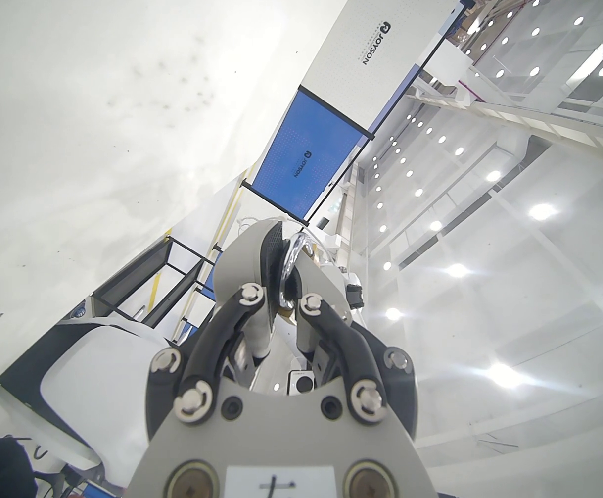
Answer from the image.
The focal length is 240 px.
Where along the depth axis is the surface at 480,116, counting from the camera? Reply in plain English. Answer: The estimated depth of the surface at 480,116 from the camera is 403.4 in.
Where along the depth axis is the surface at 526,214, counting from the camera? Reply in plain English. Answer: The estimated depth of the surface at 526,214 from the camera is 305.6 in.
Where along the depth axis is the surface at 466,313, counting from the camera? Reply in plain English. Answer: The estimated depth of the surface at 466,313 from the camera is 308.2 in.
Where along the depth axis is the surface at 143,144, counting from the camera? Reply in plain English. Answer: The estimated depth of the surface at 143,144 from the camera is 7.1 in.
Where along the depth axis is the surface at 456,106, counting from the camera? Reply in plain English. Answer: The estimated depth of the surface at 456,106 from the camera is 420.7 in.
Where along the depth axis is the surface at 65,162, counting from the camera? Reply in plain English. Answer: The estimated depth of the surface at 65,162 from the camera is 4.9 in.
